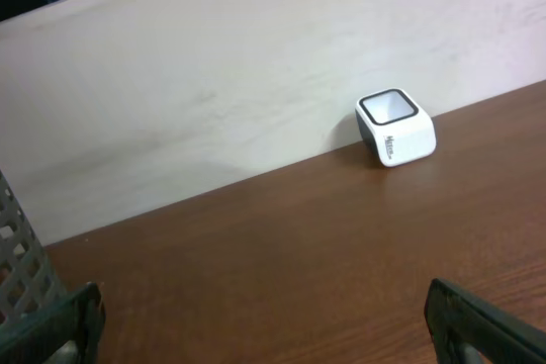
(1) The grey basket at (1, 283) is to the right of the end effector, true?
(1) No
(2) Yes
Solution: (1) No
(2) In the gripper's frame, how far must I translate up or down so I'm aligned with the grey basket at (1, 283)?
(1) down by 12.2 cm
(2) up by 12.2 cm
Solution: (1) down by 12.2 cm
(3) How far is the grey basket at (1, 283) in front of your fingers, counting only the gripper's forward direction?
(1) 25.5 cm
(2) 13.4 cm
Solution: (2) 13.4 cm
